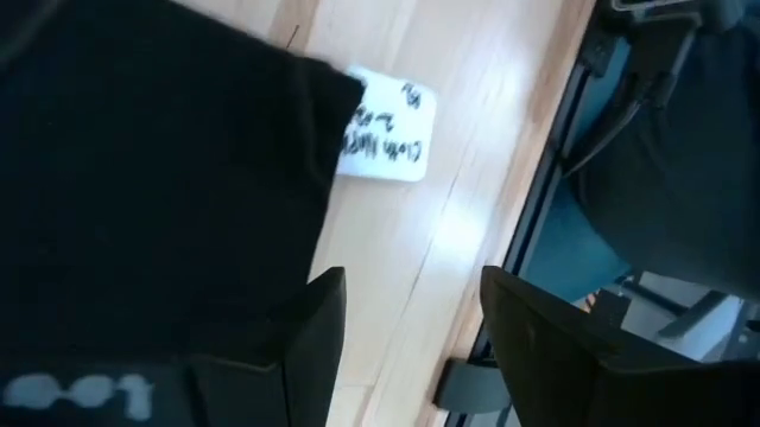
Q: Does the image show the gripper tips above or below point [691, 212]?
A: below
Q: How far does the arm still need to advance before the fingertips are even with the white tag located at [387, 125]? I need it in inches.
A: 1.8 in
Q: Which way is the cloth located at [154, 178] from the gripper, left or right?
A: left
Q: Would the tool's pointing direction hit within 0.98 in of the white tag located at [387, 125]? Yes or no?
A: no
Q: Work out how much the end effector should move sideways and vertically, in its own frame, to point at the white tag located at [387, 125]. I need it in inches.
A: left 0.3 in, up 1.5 in
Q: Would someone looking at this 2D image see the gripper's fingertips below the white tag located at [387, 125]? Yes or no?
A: yes
